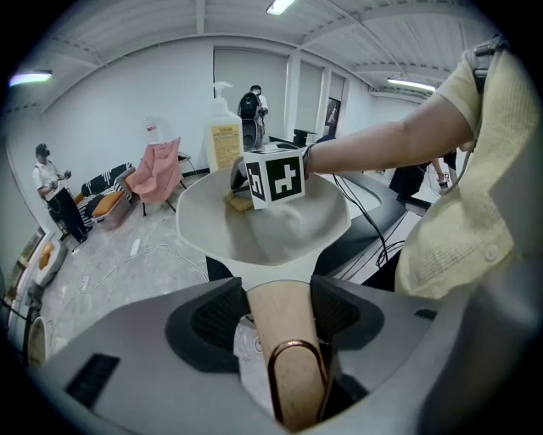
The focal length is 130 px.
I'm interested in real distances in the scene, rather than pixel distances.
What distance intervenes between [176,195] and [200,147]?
1.12m

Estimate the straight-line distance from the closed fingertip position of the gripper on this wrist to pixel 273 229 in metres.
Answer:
0.17

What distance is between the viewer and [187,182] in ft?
7.18

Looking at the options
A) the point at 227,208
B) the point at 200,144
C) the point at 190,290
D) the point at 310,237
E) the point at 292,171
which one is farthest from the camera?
the point at 200,144

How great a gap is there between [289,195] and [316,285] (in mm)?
120

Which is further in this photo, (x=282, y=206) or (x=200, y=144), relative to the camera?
(x=200, y=144)

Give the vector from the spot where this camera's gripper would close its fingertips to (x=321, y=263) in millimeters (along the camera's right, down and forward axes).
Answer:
(81, 37, 112)

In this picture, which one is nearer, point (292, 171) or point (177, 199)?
point (292, 171)

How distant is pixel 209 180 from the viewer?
0.897 feet

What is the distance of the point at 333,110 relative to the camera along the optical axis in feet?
9.55

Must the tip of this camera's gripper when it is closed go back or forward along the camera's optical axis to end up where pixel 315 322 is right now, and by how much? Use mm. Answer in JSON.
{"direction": "back", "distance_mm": 31}

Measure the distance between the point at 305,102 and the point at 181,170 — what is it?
328.3 centimetres

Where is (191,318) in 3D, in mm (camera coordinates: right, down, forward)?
(-35, 44, 40)

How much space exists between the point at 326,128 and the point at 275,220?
4173mm

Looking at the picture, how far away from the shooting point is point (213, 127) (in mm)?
247

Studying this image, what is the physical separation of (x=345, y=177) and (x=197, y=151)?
2.75 metres

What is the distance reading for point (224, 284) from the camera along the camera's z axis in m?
0.07

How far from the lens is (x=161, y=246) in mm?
1067

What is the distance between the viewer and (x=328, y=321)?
6.5 cm

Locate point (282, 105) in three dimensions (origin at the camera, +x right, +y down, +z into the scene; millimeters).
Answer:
(180, -2581, 2461)

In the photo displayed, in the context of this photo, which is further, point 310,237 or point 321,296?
point 310,237

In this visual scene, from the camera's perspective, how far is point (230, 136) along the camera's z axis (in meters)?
0.28

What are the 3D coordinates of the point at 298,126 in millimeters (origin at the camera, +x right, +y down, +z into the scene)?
(607, -2285, 2855)

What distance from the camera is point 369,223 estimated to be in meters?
0.32

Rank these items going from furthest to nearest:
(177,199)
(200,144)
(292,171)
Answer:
(200,144)
(177,199)
(292,171)

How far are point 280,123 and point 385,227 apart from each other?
10.871 feet

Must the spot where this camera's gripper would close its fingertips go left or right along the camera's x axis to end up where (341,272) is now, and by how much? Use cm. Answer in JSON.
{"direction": "right", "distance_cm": 12.8}
